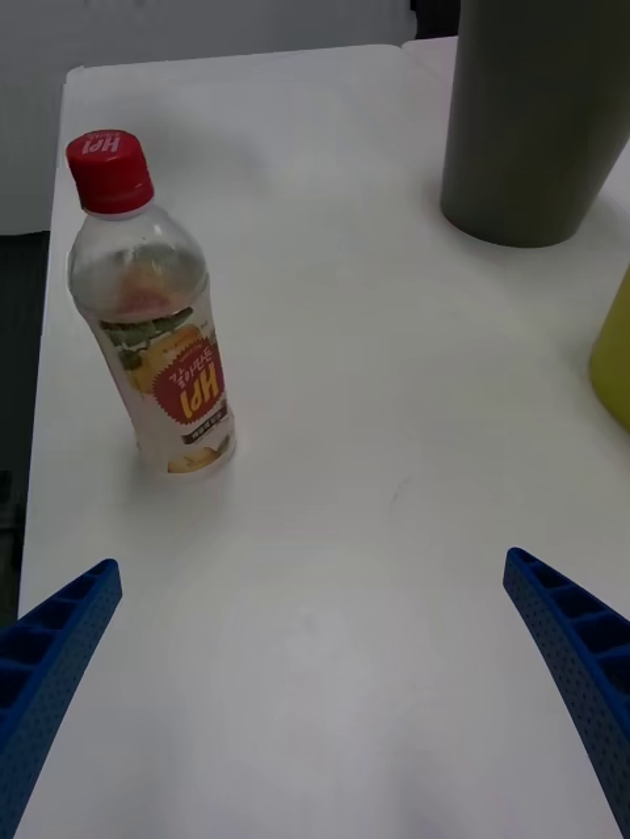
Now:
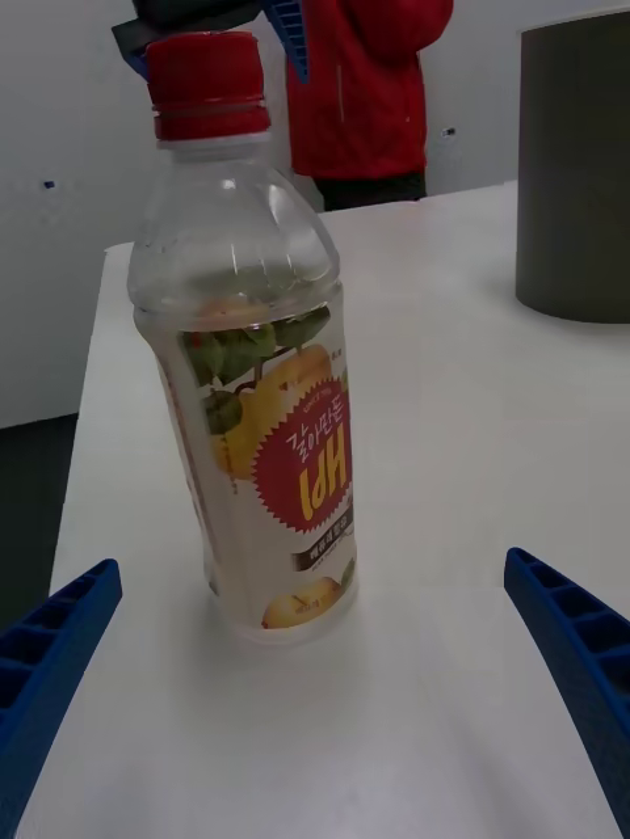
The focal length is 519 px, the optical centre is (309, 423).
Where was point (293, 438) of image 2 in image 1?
[173, 376]
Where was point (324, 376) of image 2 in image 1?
[195, 339]
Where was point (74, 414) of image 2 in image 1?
[50, 232]
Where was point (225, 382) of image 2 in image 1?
[129, 345]
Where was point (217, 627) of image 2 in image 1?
[142, 468]
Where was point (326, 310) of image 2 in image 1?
[189, 308]
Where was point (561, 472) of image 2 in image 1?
[401, 382]
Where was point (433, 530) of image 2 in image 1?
[297, 416]
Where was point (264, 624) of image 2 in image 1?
[168, 470]
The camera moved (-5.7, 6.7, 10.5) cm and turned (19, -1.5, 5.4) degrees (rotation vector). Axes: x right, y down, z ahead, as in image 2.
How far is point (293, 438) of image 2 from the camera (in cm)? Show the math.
Match in image 1: (173, 376)
Lens distortion: small
Without the rotation = (173, 376) rotated by (-19, 1.5, -5.4) degrees = (188, 563)
Disparity in y = 563 - 438 = 125 px
Pixels from centre = 563 - 423 = 140 px
Depth = (focal length × move down - pixels from centre × move ahead) / disparity = (519 × 6.7 - 140 × 10.5) / 125 = (3477.3 - 1470) / 125 = 2007.3 / 125 = 16.1 cm
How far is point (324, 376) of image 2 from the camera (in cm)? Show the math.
Match in image 1: (195, 339)
Lens distortion: small
Without the rotation = (195, 339) rotated by (-19, 1.5, -5.4) degrees = (210, 523)
Disparity in y = 523 - 376 = 147 px
Pixels from centre = 523 - 423 = 100 px
Depth = (focal length × move down - pixels from centre × move ahead) / disparity = (519 × 6.7 - 100 × 10.5) / 147 = (3477.3 - 1050) / 147 = 2427.3 / 147 = 16.5 cm
